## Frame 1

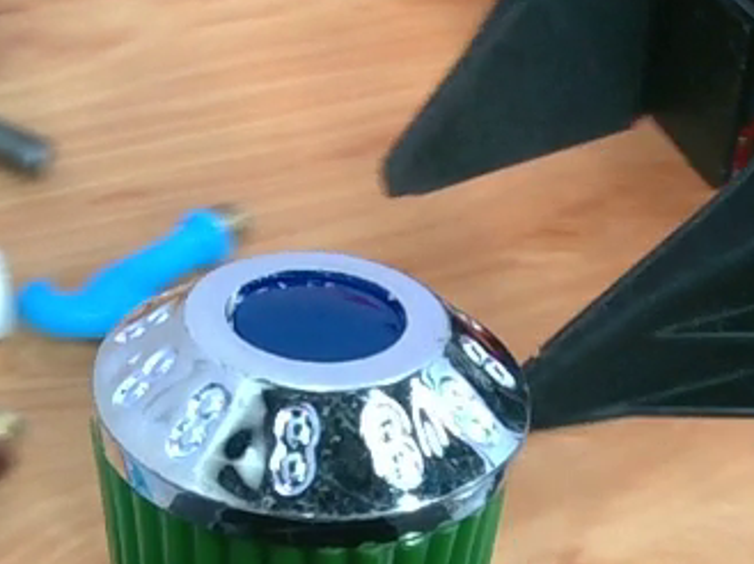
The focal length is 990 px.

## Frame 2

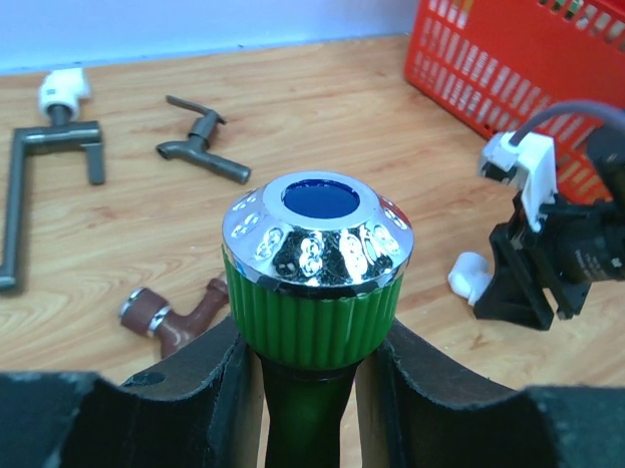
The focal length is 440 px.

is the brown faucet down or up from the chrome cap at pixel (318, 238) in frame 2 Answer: down
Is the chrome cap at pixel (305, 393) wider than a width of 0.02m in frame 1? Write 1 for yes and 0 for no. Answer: 1
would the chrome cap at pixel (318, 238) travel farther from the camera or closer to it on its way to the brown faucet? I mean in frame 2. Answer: farther
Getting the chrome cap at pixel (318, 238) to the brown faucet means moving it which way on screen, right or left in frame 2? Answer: left
